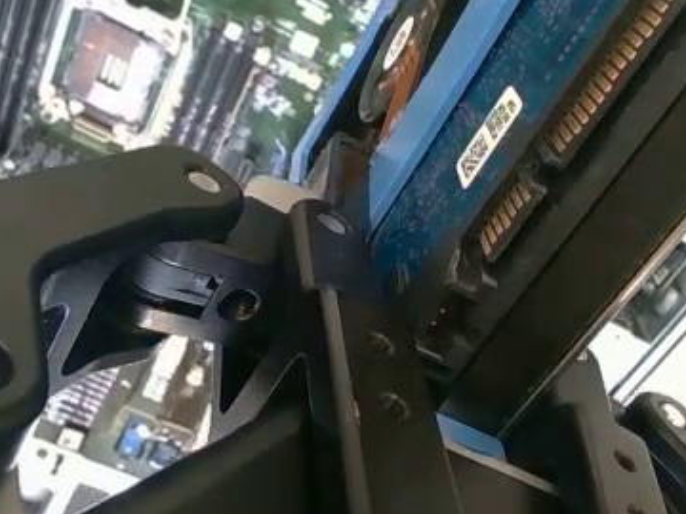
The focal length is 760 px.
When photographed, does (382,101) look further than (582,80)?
Yes

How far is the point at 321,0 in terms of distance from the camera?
0.431 m

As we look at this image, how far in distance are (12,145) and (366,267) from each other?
0.451m

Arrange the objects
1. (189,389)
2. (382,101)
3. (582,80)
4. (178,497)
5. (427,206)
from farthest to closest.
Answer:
(189,389), (382,101), (427,206), (582,80), (178,497)

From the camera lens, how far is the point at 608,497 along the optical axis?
0.290 ft

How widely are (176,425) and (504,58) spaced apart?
0.394 metres

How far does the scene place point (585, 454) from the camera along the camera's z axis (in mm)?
95

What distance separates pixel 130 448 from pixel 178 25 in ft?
0.808

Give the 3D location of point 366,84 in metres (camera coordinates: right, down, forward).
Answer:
(0.006, -0.040, 0.175)

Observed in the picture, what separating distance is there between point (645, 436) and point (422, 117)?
6.4 cm

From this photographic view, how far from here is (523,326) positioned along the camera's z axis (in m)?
0.104

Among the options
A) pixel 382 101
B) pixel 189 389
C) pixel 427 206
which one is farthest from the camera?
pixel 189 389

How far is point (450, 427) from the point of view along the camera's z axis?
4.32 inches

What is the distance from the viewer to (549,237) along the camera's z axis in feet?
0.320

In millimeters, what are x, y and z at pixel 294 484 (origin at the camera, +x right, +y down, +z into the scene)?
(-5, 23, 78)

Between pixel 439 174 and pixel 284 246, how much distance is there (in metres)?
0.027

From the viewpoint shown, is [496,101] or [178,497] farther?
[496,101]

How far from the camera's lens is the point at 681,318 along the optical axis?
350 millimetres

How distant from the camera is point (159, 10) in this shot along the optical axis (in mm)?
440

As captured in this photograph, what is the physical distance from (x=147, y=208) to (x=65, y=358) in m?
0.022

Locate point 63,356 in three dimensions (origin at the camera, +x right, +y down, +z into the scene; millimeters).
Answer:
(-35, 13, 98)

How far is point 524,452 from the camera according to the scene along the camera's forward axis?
0.108 meters

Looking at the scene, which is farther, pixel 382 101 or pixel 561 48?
pixel 382 101
